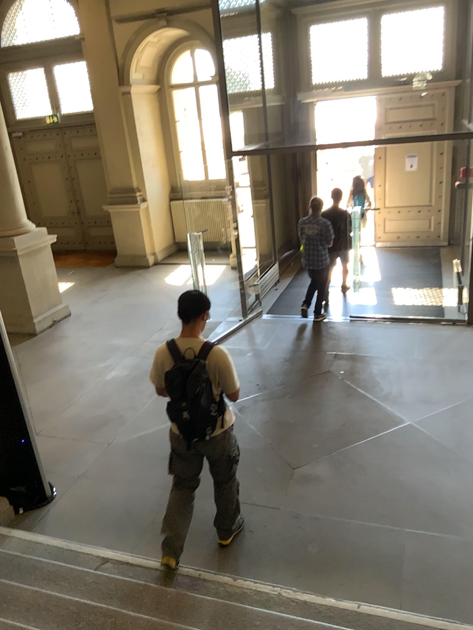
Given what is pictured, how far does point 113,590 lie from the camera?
2955 mm

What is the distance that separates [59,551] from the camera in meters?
3.41

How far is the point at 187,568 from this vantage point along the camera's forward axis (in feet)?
10.8

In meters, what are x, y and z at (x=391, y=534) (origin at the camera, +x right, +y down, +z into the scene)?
(1.07, 1.54, 3.57)

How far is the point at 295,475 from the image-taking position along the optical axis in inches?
167

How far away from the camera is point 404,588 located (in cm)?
314

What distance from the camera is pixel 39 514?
13.1 feet

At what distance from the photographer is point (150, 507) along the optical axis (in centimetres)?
410

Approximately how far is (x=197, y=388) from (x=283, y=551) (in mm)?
1400

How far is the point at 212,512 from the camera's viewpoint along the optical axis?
3951 millimetres

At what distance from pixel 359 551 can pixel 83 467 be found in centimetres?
241

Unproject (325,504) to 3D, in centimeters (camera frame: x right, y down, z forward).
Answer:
(67, 146, 390)

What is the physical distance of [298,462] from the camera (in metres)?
4.38

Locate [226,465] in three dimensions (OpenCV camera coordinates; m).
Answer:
(-0.06, 1.04, 3.46)
